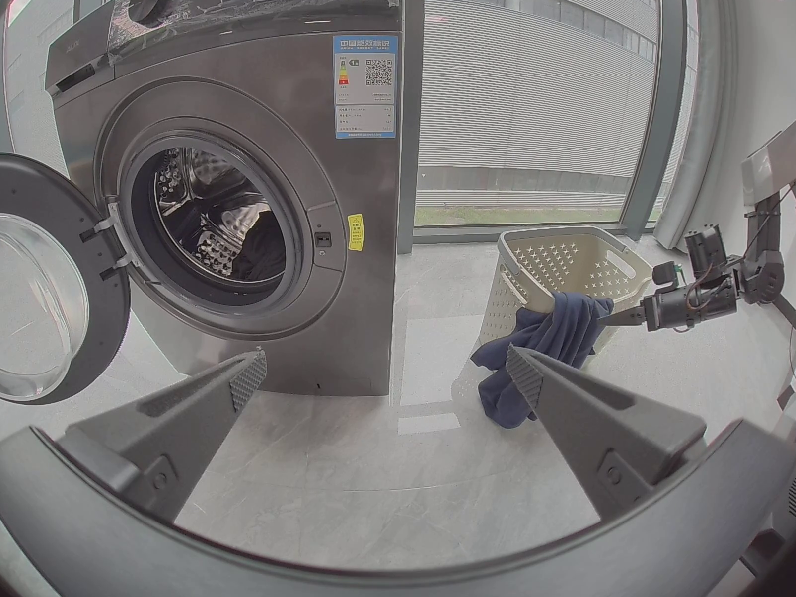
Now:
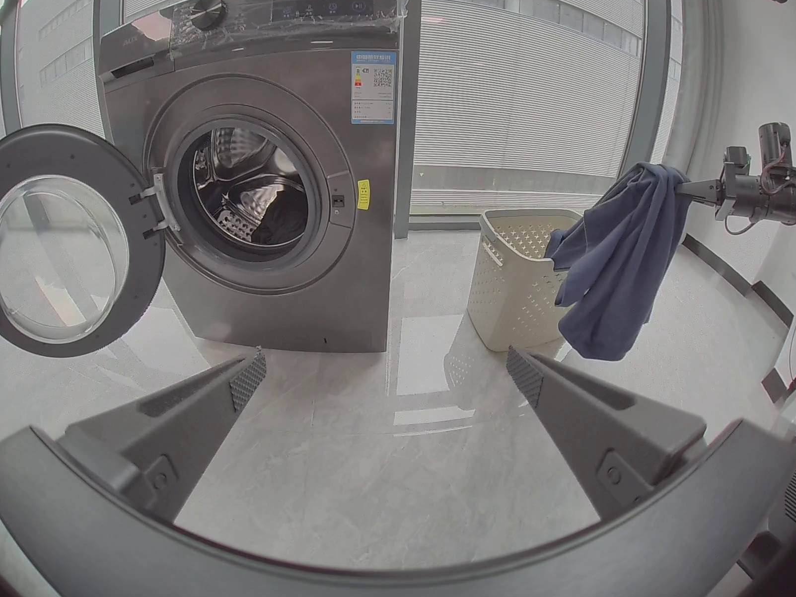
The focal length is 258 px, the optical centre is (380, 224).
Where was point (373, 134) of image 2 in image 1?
[370, 152]
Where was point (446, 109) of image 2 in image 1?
[447, 108]
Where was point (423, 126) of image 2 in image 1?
[424, 127]
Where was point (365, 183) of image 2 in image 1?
[358, 218]
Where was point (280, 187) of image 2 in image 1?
[265, 207]
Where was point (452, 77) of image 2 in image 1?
[459, 75]
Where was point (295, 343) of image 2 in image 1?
[285, 386]
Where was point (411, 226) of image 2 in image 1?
[415, 239]
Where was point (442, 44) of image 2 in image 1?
[443, 42]
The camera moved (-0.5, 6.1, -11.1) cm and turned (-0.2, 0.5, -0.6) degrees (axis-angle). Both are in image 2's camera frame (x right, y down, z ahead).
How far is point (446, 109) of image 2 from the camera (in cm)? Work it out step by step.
In image 1: (447, 108)
Lens distortion: too large to triangulate
Estimated depth ≈ 112.1 cm
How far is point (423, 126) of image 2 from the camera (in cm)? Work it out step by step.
In image 1: (424, 127)
Lens distortion: small
With the camera's turn undone = (424, 127) rotated by (0.2, -0.5, 0.6) degrees = (423, 127)
Shift in y = 127 − 126 = 1 px, too small to triangulate
Estimated depth ≈ 115.7 cm
